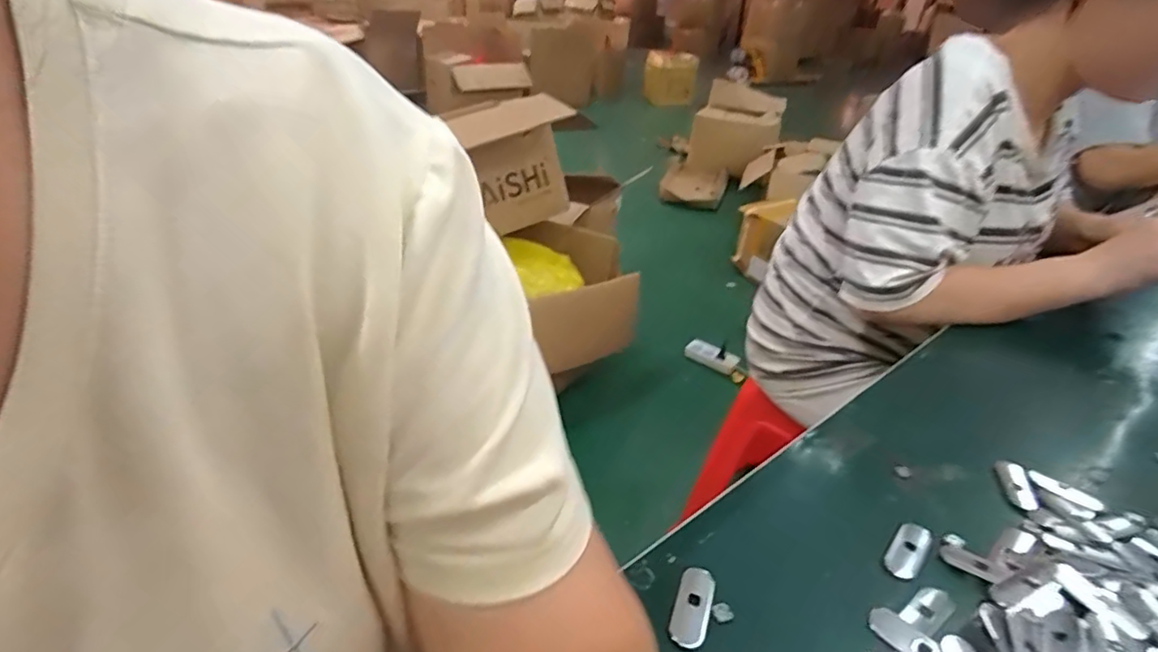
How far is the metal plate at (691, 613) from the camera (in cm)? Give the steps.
Endpoints: (701, 568), (683, 648)
Real size ≈ 5.0 cm
Size in pixels = √((701 − 683)² + (648 − 568)²) = 82 px
Focal length ≈ 560 px
Depth = focal length × real size ÷ size in pixels = 560 × 5.0 ÷ 82 = 34.1 cm
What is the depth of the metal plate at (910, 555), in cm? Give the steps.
Endpoints: (920, 525), (894, 577)
Real size ≈ 3.9 cm
Size in pixels = √((920 − 894)² + (577 − 525)²) = 58 px
Depth = focal length × real size ÷ size in pixels = 560 × 3.9 ÷ 58 = 37.7 cm
